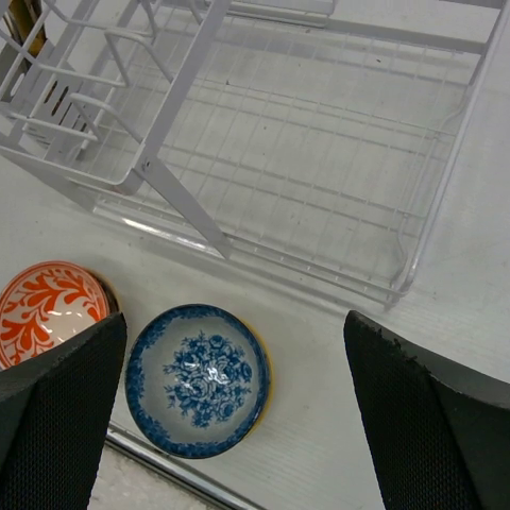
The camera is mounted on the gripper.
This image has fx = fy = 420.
I'm curious how wide the blue-and-white bowl at pixel <199, 369> is. Report lengths in centimeters. Number only.
Answer:
11.9
Which sits closer to the camera, the dish rack at pixel <281, 138> or the blue-and-white bowl at pixel <199, 369>, in this frame?
Answer:
blue-and-white bowl
